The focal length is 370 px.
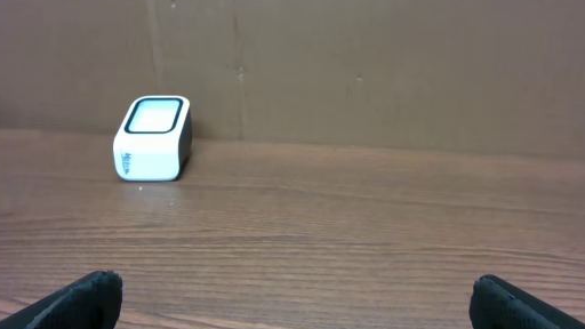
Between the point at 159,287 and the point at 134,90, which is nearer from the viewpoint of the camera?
the point at 159,287

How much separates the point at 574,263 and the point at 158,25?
630 millimetres

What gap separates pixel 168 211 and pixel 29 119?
0.47m

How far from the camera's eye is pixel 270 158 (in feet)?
1.91

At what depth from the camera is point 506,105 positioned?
551 millimetres

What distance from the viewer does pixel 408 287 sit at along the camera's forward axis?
337 mm

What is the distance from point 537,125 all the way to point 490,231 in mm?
253

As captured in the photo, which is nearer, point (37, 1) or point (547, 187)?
point (547, 187)

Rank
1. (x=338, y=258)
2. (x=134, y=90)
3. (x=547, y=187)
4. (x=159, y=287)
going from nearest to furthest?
(x=159, y=287) → (x=338, y=258) → (x=547, y=187) → (x=134, y=90)

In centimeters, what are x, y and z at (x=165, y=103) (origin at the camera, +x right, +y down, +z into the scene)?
(-19.0, -9.2, 55.4)

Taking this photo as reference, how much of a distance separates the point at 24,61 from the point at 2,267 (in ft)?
1.49

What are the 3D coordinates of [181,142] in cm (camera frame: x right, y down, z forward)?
(-15.5, -3.1, 51.8)

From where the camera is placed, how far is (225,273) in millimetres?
357

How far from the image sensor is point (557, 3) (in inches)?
19.04

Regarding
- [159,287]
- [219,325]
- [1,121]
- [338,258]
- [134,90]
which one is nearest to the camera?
[219,325]

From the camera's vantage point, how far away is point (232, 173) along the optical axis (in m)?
0.54

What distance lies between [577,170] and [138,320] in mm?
598

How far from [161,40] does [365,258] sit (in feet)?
1.54

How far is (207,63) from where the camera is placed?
0.60 m

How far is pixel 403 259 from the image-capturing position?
37.0cm

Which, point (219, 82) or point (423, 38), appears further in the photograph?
point (219, 82)

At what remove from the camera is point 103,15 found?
0.60 m

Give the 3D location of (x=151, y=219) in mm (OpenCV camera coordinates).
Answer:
(-165, 65, 436)
